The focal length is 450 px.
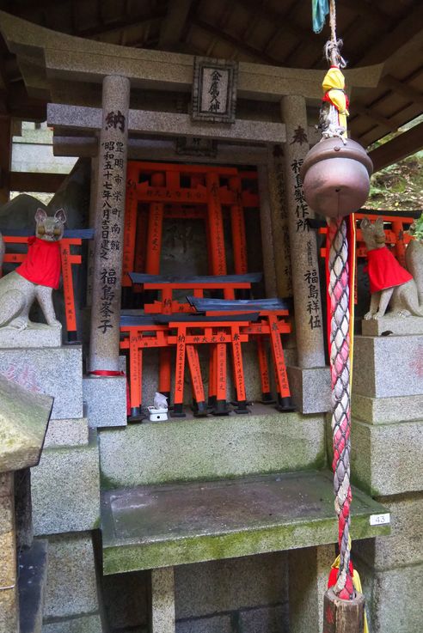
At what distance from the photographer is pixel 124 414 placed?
12.4 ft

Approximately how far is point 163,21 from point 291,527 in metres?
6.55

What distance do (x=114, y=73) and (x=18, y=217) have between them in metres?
2.02

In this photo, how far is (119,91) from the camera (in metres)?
4.22

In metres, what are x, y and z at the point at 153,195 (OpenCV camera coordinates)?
(-0.66, -1.39, 5.20)

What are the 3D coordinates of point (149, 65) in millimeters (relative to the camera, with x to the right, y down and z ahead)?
(-593, -2387, 4320)

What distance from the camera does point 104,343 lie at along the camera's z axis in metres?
3.95

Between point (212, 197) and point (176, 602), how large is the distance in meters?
4.14

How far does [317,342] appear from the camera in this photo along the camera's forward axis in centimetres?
442

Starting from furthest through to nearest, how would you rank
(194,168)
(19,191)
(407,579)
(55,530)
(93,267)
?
(19,191)
(194,168)
(93,267)
(407,579)
(55,530)

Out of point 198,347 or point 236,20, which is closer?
point 198,347

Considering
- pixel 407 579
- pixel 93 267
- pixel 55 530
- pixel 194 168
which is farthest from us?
pixel 194 168

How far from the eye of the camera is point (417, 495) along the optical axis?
12.4 feet

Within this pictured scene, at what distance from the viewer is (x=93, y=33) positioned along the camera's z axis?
21.2ft

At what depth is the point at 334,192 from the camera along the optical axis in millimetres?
1400

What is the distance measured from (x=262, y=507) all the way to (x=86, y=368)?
6.79 feet

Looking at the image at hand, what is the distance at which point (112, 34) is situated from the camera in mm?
6652

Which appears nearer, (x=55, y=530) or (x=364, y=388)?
(x=55, y=530)

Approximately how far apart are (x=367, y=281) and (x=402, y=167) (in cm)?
978

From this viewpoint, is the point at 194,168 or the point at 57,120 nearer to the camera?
the point at 57,120

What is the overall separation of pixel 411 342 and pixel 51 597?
3332mm

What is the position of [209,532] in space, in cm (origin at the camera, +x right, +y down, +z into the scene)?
(-1, 146, 305)

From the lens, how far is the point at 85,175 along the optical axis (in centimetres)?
555
